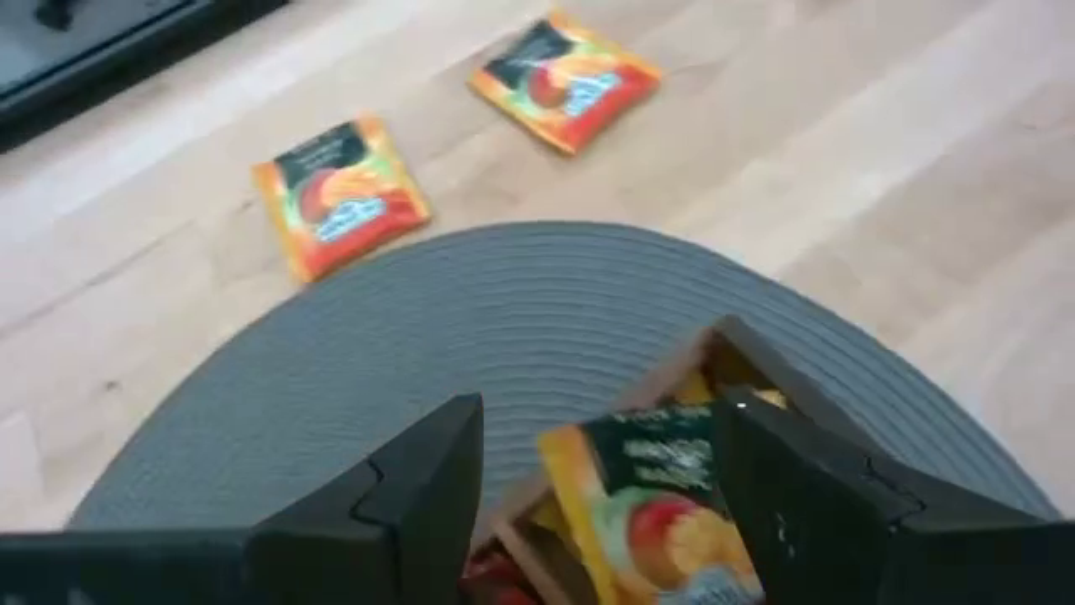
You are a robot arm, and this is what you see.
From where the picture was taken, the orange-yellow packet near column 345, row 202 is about 25.4 centimetres away.
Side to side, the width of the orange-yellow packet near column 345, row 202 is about 6.5 centimetres.
